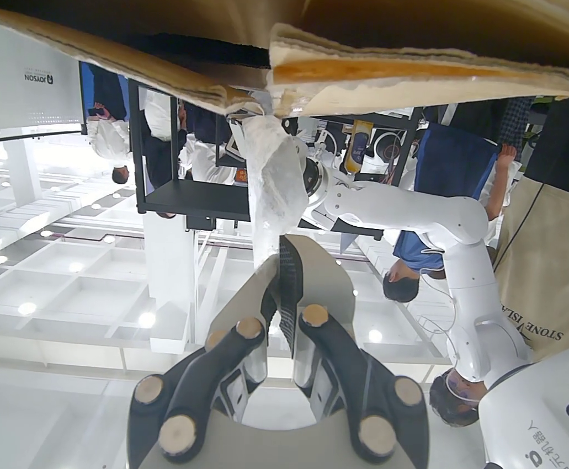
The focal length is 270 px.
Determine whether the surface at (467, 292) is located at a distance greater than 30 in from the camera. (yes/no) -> No
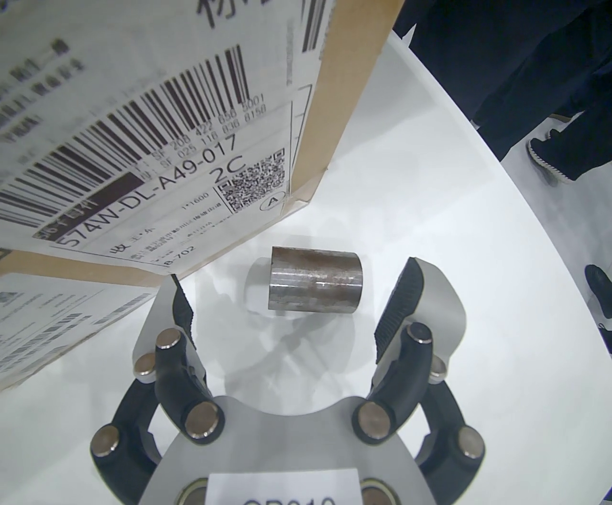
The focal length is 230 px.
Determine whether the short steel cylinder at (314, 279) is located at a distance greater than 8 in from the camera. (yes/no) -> No
